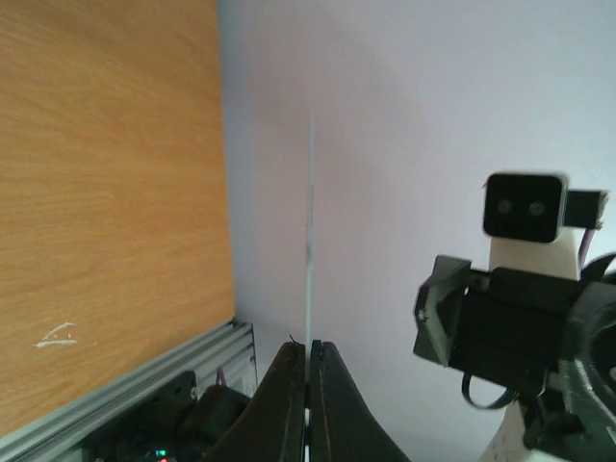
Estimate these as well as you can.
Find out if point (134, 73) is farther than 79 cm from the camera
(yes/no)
no
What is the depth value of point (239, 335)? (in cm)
Depth: 76.2 cm.
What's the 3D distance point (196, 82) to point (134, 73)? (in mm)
approx 155 mm
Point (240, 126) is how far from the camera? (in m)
Maybe 0.781 m.
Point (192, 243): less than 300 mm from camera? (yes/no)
no
